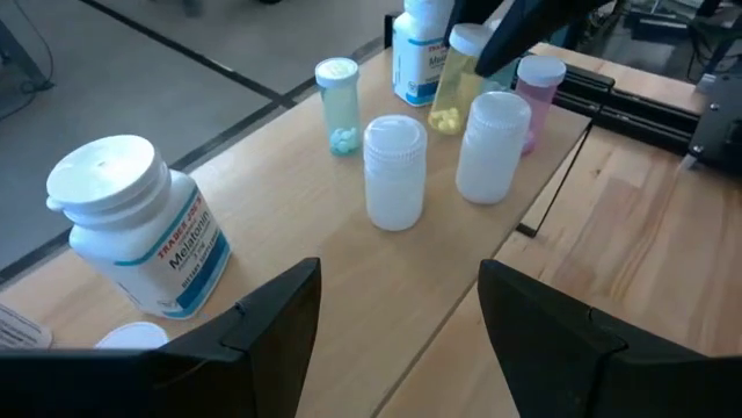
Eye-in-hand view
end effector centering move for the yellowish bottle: Right 0.04m / up 0.05m
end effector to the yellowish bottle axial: 0.13m
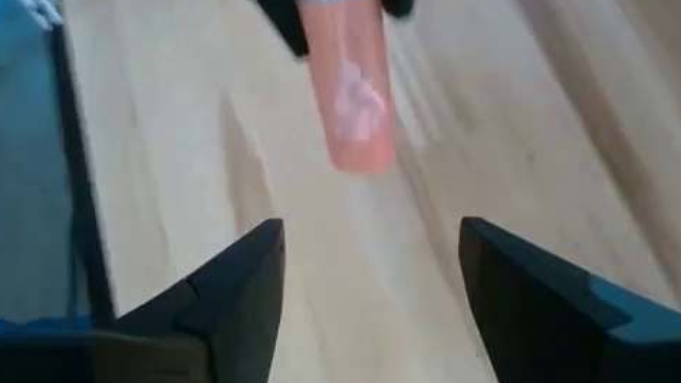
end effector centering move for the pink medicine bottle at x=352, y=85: Left 0.01m / up 0.03m
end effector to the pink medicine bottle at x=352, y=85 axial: 0.03m
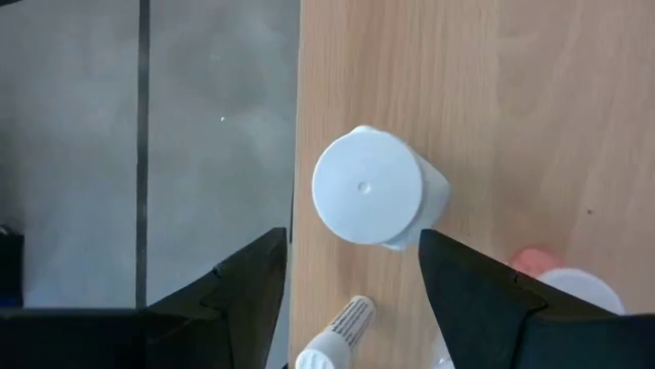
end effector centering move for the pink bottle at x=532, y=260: Right 0.09m / down 0.03m
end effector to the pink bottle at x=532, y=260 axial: 0.04m
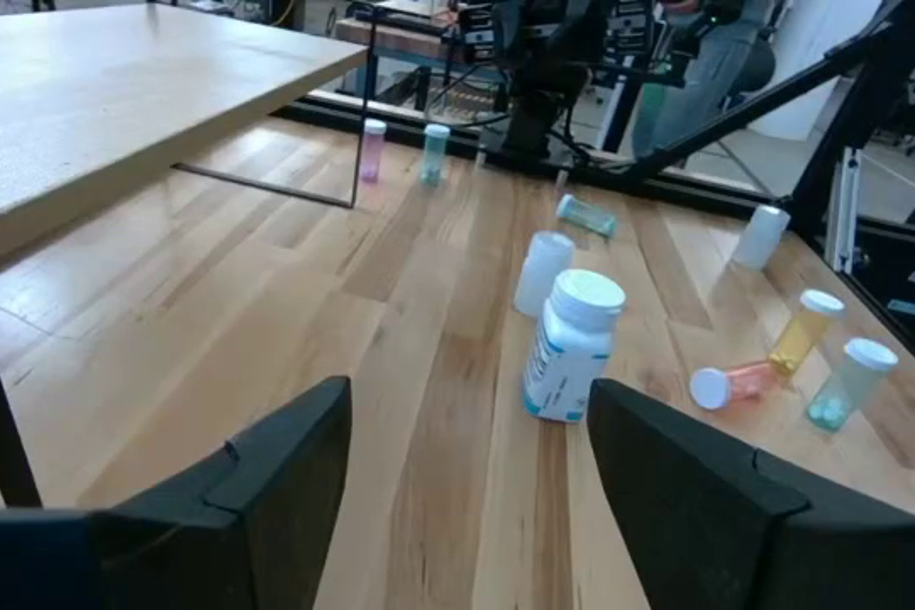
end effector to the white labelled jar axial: 0.18m
